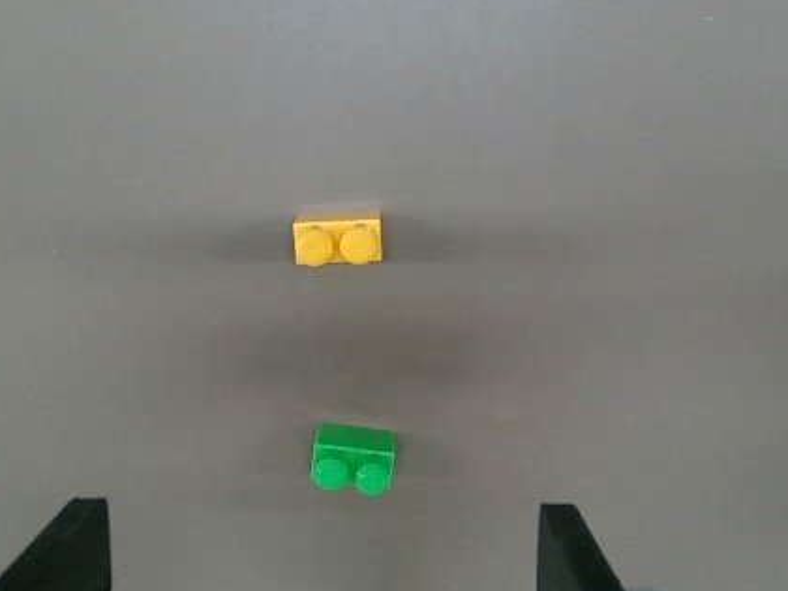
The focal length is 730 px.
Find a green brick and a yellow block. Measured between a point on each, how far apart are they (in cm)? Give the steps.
Green brick: at (357, 454), depth ≈ 55.4 cm
Yellow block: at (323, 239), depth ≈ 51.0 cm
Gap across the image ≈ 16.6 cm
Depth gap = 55.4 - 51.0 = 4.4 cm
Total distance = √(gap across the image² + depth gap²) = √(16.6² + 4.4²) = 17.2 cm
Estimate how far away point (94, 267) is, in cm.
56.2
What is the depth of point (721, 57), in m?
0.53
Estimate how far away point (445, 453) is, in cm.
59.6
